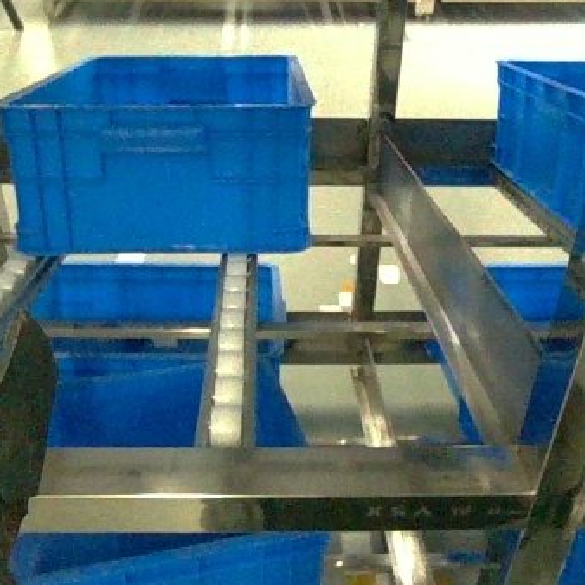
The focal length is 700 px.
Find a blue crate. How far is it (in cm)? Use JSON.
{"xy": [141, 154], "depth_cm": 70.3}
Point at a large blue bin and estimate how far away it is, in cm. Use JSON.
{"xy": [113, 286], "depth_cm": 127.9}
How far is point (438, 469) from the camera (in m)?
0.45
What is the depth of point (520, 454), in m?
0.46
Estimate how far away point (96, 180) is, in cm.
71.2
